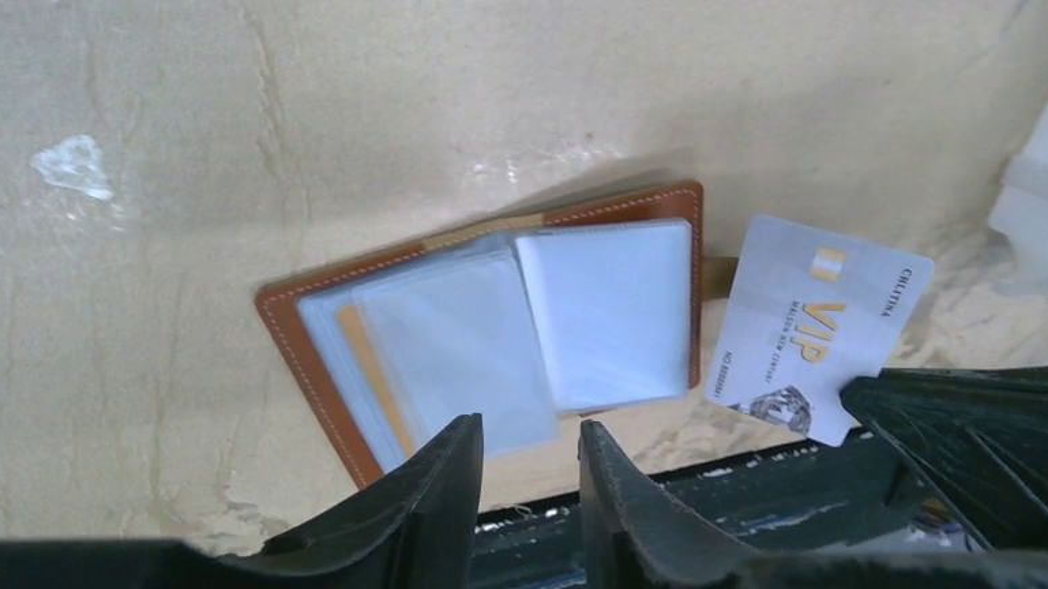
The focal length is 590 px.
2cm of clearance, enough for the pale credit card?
No.
